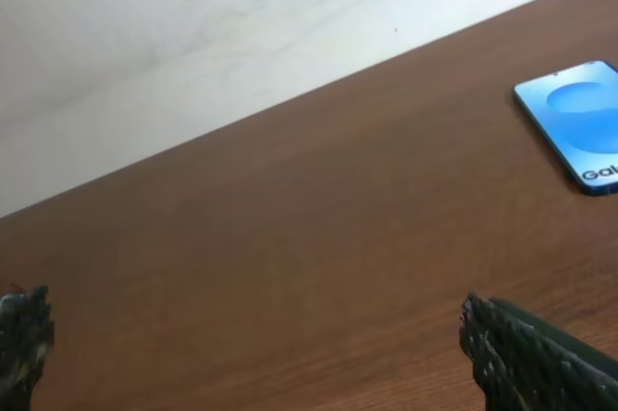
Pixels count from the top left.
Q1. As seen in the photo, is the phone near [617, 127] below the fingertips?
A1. No.

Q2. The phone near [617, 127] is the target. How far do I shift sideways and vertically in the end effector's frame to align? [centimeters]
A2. You'd move 25.3 centimeters right and 5.4 centimeters down.

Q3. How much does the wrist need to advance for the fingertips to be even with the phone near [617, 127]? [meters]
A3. 0.234 meters more.

